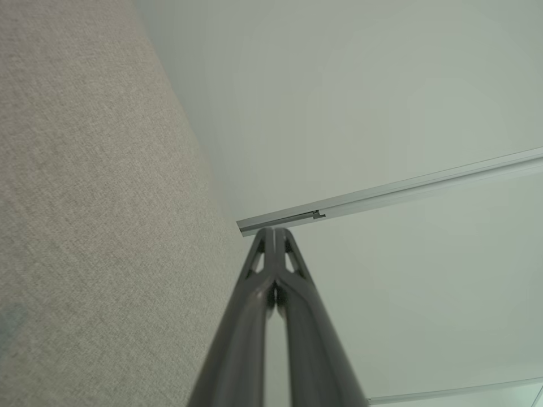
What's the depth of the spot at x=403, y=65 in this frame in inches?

roughly 17.9 inches

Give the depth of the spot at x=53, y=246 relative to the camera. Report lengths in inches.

roughly 6.2 inches

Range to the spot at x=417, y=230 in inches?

roughly 24.4 inches

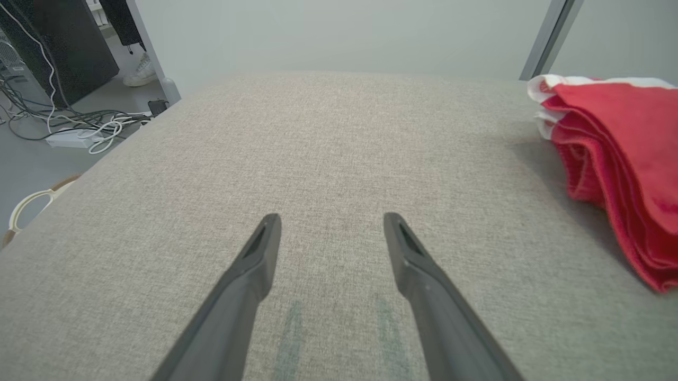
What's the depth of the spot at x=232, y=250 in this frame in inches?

roughly 6.5 inches

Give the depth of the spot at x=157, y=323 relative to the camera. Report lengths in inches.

roughly 5.4 inches

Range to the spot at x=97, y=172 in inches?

roughly 9.4 inches

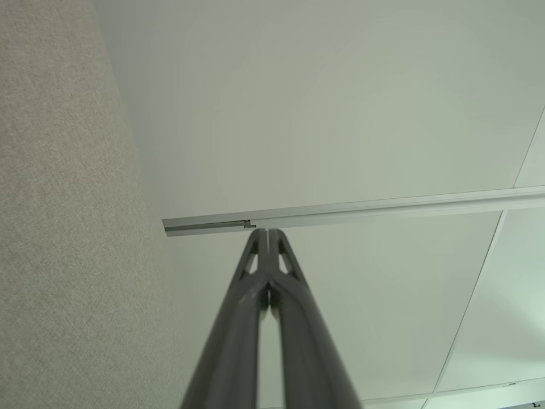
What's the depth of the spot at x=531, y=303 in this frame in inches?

roughly 30.5 inches

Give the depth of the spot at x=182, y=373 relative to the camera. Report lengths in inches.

roughly 16.8 inches

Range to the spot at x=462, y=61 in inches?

roughly 18.3 inches

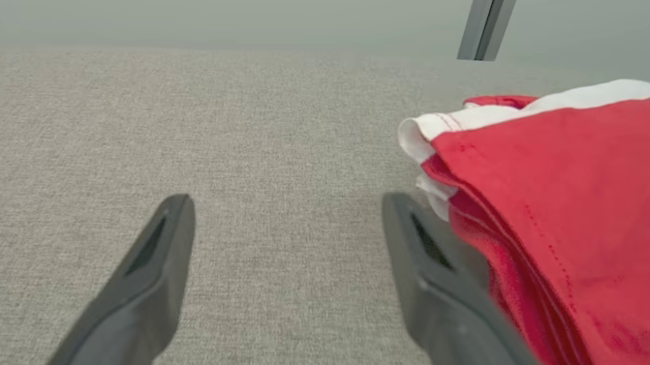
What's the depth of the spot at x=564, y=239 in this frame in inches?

roughly 6.5 inches

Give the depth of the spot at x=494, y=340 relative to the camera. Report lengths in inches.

roughly 2.8 inches

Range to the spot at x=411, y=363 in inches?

roughly 7.2 inches

